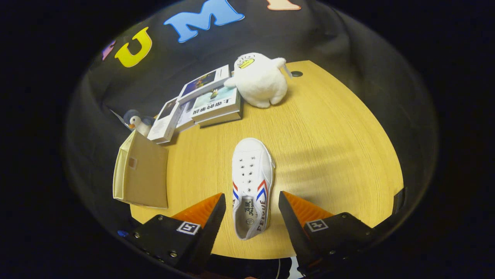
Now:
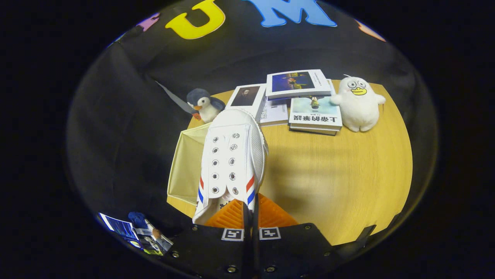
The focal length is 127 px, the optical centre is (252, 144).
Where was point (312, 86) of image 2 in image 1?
[212, 80]
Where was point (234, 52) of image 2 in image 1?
[162, 73]
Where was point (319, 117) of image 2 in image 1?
[213, 104]
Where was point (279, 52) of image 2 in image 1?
[196, 63]
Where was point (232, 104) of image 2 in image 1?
[159, 117]
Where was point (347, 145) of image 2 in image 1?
[257, 124]
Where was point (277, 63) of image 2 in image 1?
[198, 73]
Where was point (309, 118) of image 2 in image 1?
[205, 108]
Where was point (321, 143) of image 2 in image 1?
[227, 130]
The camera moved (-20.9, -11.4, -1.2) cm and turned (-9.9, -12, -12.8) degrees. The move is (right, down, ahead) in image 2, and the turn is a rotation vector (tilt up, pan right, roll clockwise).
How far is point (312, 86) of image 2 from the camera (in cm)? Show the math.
Same point in image 1: (212, 80)
Lens distortion: too large to triangulate
Depth ≈ 37.3 cm
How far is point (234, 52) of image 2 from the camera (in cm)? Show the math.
Same point in image 1: (162, 73)
Lens distortion: too large to triangulate
Depth ≈ 49.6 cm
